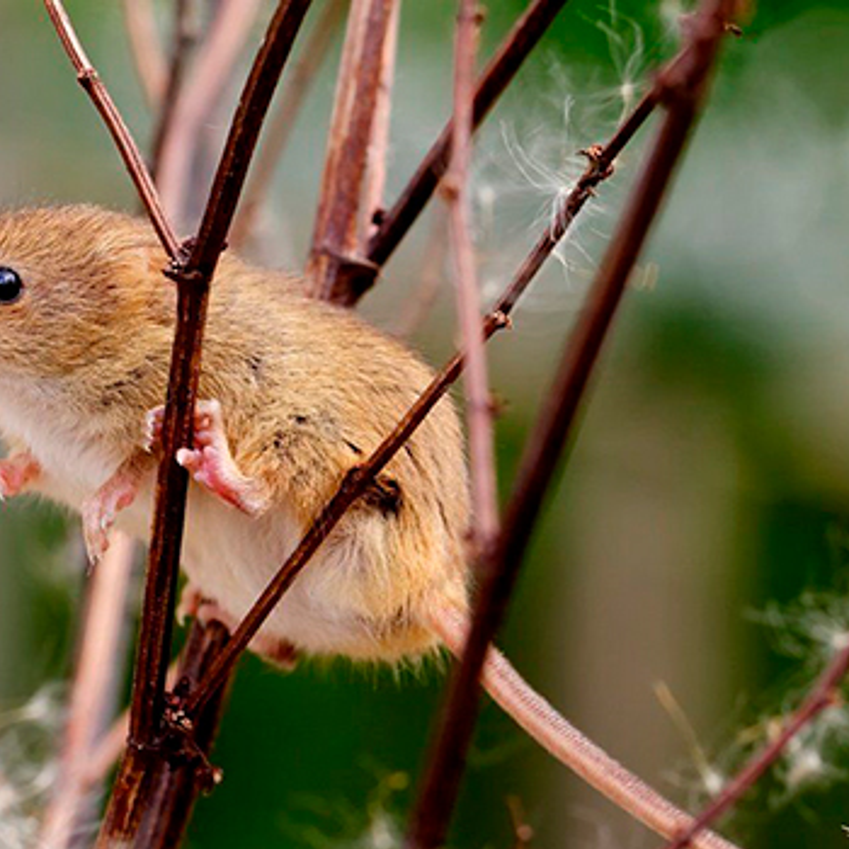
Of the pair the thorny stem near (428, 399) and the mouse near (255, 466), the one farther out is the mouse.
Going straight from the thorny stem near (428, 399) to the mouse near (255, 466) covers 4.5 centimetres.
